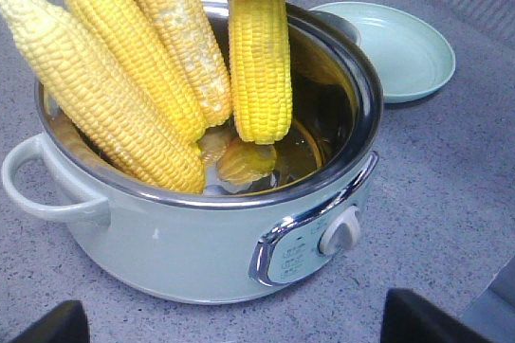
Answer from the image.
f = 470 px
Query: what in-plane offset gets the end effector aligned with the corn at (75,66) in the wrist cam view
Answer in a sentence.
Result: Aiming the tool tip at the corn at (75,66) without moving forward requires 9.1 cm to the left and 4.7 cm up.
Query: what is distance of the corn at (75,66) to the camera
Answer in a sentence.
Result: Seen from the camera, the corn at (75,66) lies at a depth of 27.9 cm.
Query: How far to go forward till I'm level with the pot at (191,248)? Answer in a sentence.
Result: Along the gripper's pointing direction, the pot at (191,248) lies ahead of the fingertips by 15.6 cm.
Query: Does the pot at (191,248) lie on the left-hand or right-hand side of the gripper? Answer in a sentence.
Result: Relative to the gripper, the pot at (191,248) is on the left.
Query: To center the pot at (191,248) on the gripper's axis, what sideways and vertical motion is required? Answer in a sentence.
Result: The gripper should go 2.4 cm to the left and 5.7 cm down.
